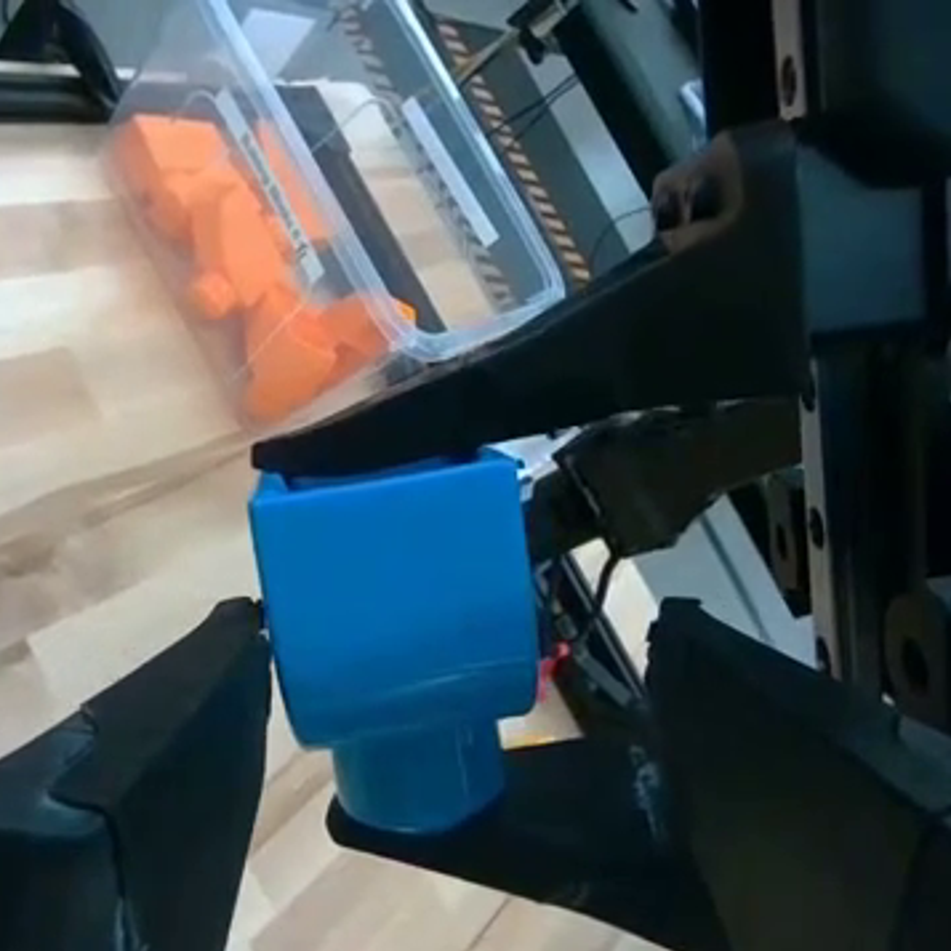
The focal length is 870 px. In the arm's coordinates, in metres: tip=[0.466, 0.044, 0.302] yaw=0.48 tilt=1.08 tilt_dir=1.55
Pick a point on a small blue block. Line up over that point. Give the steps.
Small blue block: pixel (390, 627)
Going straight down, the gripper lands at: (456, 640)
Gap right in the image: about -0.007 m
Gap up in the image: about 0.002 m
Image right, in the arm's axes = (cos(yaw), sin(yaw)) = (cos(0.48), sin(0.48)) = (0.887, 0.462)
Image up, in the arm's axes = (-sin(yaw), cos(yaw)) = (-0.462, 0.887)
Move = gap right * image right + gap up * image up = -0.007 * (0.887, 0.462) + 0.002 * (-0.462, 0.887) = (-0.007, -0.001) m
New position = tip + move = (0.466, 0.044) + (-0.007, -0.001) = (0.459, 0.043) m
Length of the move = sqrt((-0.007)^2 + (-0.001)^2) = 0.007 m
Already lined up (within 0.02 m)? 0.007 < 0.02, so yes
